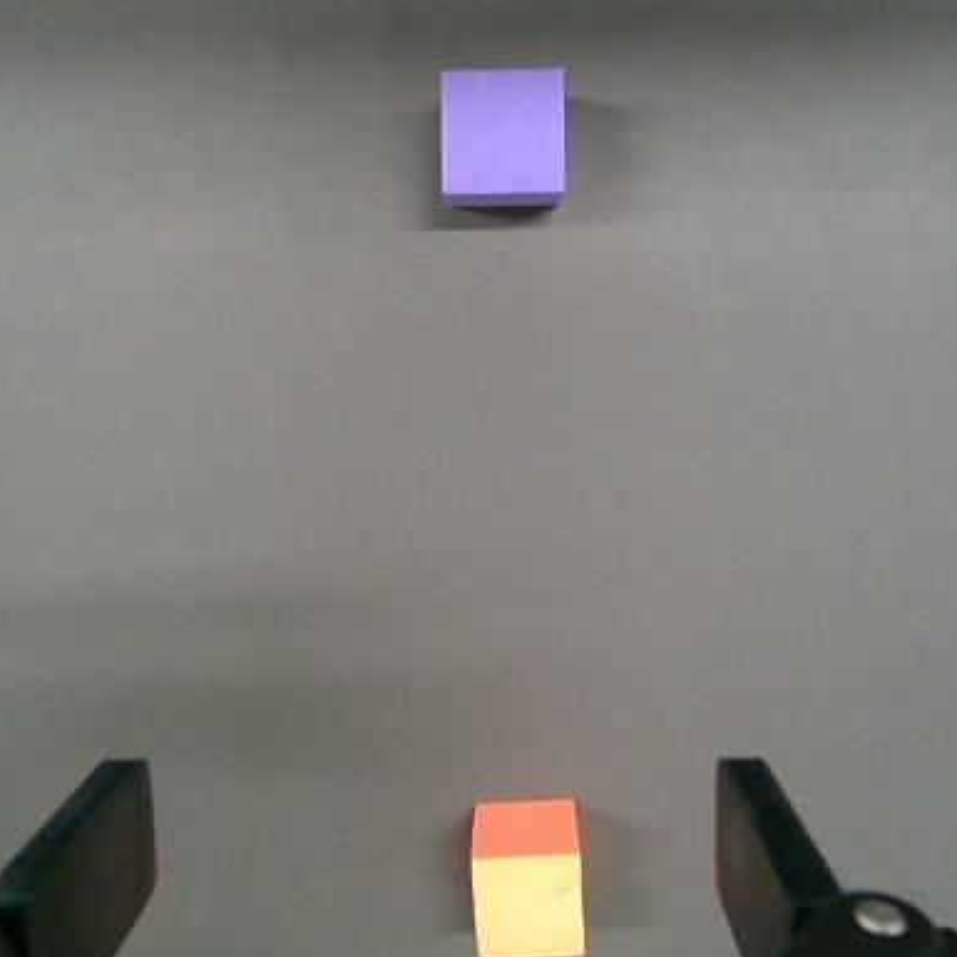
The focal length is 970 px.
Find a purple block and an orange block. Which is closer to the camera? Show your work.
Purple block: at (503, 115), depth ≈ 47.2 cm
Orange block: at (525, 841), depth ≈ 54.0 cm
Depths: 47.2 < 54.0
Closer: purple block
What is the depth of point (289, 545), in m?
0.564
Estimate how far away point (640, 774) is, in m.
0.577
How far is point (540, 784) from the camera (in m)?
0.580
